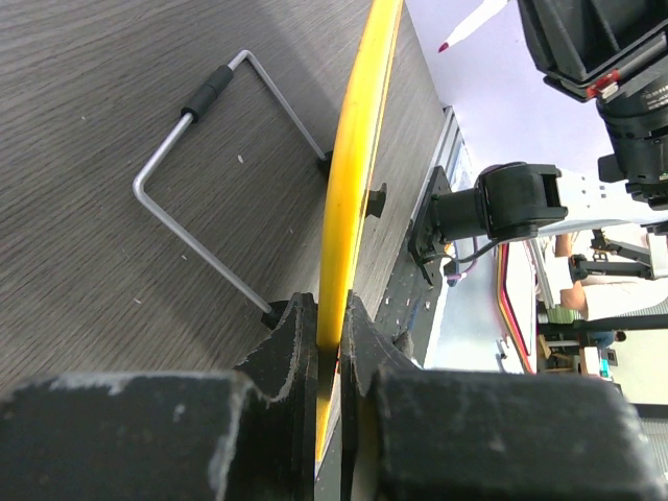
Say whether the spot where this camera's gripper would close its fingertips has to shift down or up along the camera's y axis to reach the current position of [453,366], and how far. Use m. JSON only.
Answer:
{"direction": "down", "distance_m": 0.131}

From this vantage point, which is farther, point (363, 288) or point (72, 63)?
point (363, 288)

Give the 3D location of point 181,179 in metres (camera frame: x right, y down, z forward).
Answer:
(-0.083, -0.040, 0.220)

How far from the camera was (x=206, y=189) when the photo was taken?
0.766 feet

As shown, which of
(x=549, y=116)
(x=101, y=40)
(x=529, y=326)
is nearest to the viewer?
(x=101, y=40)

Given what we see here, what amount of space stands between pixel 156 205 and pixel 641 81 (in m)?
0.293

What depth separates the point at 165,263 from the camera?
0.667 feet

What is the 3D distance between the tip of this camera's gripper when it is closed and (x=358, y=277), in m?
0.217

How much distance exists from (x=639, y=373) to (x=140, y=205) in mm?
4286

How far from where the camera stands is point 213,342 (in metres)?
0.220

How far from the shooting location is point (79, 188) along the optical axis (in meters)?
0.174

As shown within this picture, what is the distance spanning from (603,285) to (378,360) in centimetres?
166.3

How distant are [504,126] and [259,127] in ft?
1.933

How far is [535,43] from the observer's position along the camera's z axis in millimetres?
262

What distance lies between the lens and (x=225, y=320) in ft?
0.753

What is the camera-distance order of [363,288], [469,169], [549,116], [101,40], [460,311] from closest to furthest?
[101,40] < [363,288] < [460,311] < [549,116] < [469,169]

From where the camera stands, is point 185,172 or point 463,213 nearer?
point 185,172

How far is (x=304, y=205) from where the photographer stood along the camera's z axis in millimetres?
312

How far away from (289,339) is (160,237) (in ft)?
0.435

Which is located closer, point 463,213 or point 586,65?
point 586,65

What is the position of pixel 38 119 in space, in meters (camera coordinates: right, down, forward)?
(-0.121, -0.054, 0.165)

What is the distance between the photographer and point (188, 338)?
0.207 m

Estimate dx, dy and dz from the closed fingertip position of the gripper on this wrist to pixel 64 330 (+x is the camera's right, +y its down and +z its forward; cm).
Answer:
(-10.4, 1.2, 1.1)

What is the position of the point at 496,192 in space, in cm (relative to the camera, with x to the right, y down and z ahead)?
(18.8, -7.0, 47.6)

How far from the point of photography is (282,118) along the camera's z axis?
1.008ft

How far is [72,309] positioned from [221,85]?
6.03 inches

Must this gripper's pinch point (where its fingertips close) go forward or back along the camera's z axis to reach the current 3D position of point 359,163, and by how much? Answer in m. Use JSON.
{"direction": "back", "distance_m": 0.072}
